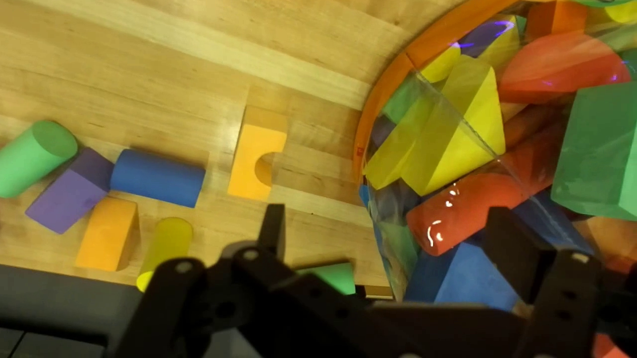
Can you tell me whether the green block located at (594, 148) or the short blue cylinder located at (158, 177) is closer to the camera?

the green block

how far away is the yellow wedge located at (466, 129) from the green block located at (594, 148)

approximately 0.070 metres

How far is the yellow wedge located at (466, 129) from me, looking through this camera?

approximately 0.241 metres

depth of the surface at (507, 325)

approximately 0.088 metres

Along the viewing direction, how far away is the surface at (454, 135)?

approximately 0.247 metres

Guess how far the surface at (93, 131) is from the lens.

approximately 0.329 metres

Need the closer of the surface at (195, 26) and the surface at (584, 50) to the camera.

the surface at (584, 50)

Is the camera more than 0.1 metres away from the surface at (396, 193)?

yes

